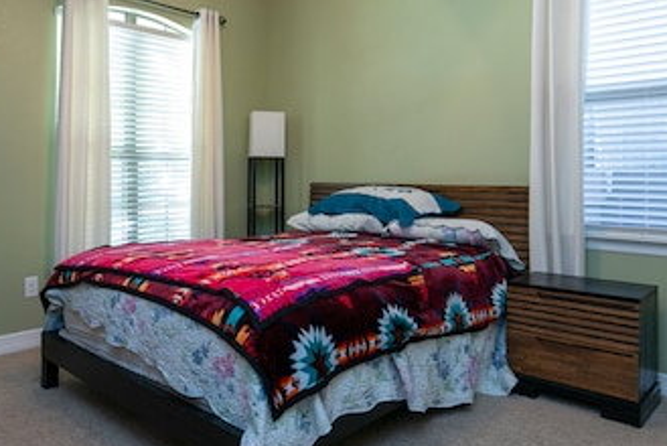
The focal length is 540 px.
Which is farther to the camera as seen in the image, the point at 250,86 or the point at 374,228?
the point at 250,86

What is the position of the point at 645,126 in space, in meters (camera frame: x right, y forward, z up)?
(1.56, 2.95, 0.51)

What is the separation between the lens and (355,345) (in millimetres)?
2007

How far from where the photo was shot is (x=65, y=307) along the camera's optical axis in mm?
2490

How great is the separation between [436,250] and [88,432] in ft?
6.01

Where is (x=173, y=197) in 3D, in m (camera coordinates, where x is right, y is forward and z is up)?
(-1.21, 3.90, 0.20)

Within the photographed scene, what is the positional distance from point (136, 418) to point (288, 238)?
4.31 ft

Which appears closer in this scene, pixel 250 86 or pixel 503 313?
pixel 503 313

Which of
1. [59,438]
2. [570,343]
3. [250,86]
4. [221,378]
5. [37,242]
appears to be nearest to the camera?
[221,378]

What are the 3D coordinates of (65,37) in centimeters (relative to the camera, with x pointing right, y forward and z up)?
(-167, 309, 116)

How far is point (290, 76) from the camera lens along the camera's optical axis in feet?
14.6

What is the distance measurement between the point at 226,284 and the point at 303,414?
49cm

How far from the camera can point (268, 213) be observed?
4589 millimetres

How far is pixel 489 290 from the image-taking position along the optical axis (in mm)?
2791

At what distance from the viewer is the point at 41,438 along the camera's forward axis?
2.16 m

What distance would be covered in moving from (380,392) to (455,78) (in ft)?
7.19

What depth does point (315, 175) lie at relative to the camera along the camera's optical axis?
439 cm

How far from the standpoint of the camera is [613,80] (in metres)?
2.99

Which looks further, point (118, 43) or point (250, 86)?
point (250, 86)

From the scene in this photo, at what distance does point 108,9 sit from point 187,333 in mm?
2543

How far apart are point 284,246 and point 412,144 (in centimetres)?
141

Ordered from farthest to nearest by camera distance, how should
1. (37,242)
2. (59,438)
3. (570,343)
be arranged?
(37,242)
(570,343)
(59,438)

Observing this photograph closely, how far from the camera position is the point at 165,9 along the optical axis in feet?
12.1
